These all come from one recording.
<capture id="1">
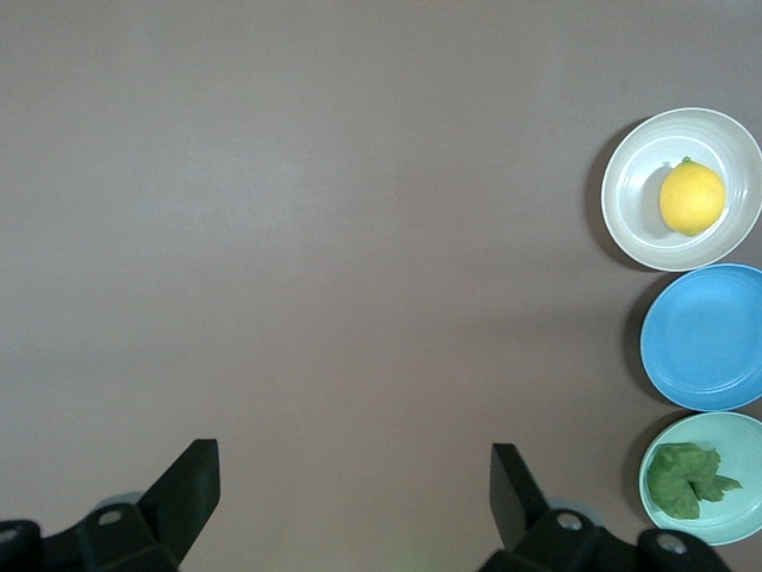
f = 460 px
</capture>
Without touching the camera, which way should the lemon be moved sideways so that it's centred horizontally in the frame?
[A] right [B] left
B

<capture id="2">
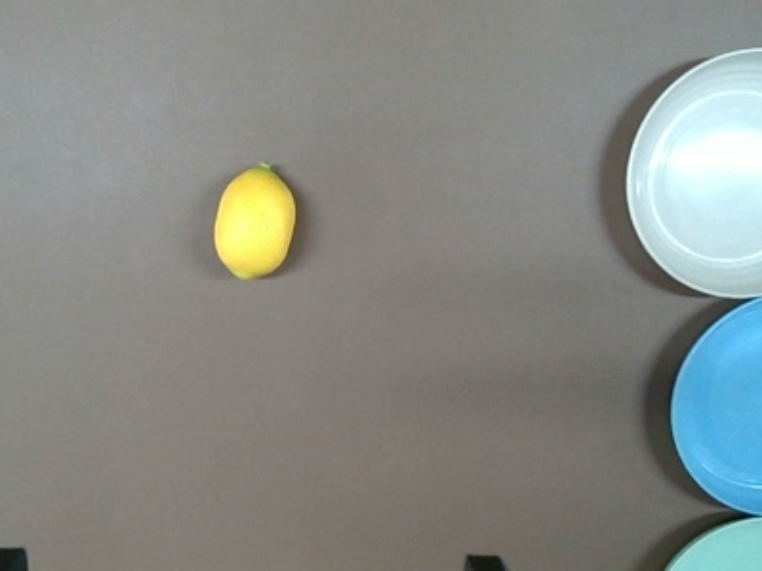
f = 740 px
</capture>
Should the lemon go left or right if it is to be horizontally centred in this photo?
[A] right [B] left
A

